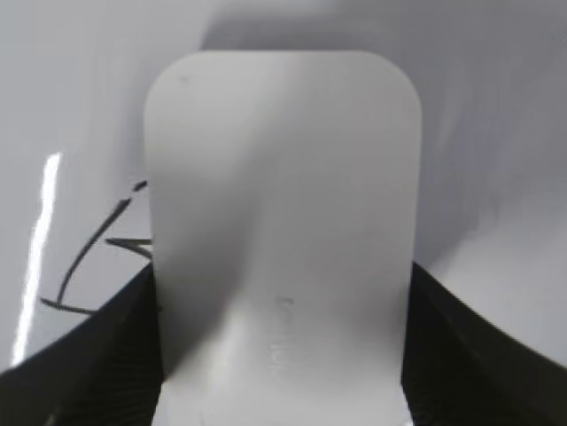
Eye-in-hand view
How far off is the spot at 410,146 from whoever took this picture?
Answer: 9.7 cm.
Where along the depth axis is the spot at 405,306, counting from the camera?
Answer: 10.2 cm.
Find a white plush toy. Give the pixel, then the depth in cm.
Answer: Not in view.
